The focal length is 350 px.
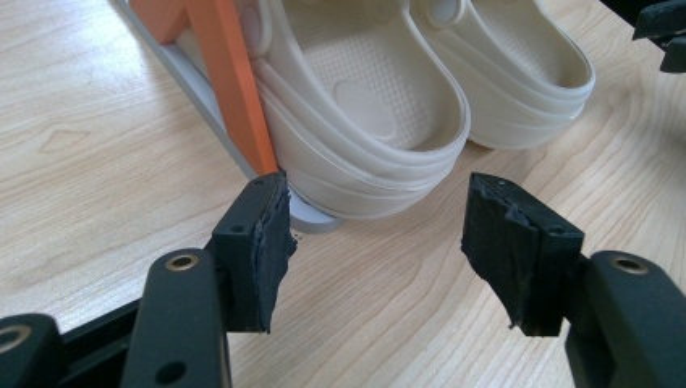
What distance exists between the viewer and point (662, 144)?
12.68 inches

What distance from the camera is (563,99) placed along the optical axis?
193mm

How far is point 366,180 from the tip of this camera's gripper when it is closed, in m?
0.033

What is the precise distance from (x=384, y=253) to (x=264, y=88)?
101 mm

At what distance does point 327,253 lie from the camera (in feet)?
0.578

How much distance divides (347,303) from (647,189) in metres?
0.276

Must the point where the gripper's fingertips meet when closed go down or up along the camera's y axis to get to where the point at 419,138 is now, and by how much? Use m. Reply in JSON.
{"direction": "up", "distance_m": 0.029}

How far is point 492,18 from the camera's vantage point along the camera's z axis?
0.227 metres

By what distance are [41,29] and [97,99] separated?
2.25 inches

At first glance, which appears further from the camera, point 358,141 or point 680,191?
point 680,191

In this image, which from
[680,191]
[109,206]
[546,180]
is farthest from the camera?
[680,191]

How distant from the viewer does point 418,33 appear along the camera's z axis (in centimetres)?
17.2

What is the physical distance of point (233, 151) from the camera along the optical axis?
0.597ft

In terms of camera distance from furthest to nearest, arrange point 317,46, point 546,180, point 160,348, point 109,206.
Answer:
point 546,180
point 317,46
point 109,206
point 160,348

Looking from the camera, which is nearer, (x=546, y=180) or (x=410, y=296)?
(x=410, y=296)

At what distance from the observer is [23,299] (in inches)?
5.18

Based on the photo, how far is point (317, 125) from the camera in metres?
0.140

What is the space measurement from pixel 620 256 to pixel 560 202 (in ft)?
0.668

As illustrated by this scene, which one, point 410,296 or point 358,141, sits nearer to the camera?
point 358,141

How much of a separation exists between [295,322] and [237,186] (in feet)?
0.240

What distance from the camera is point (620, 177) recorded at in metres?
0.280

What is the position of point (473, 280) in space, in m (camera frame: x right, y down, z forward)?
(0.072, 0.048, 0.193)

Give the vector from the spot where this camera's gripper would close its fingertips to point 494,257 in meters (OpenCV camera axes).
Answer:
(0.028, 0.014, -0.023)

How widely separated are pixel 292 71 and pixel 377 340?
0.124 meters

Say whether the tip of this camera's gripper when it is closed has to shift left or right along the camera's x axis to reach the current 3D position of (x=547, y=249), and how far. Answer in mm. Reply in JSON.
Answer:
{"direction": "right", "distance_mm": 31}

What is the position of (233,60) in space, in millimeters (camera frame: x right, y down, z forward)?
(-43, -52, 136)

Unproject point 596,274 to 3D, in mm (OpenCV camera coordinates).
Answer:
(47, 15, 64)
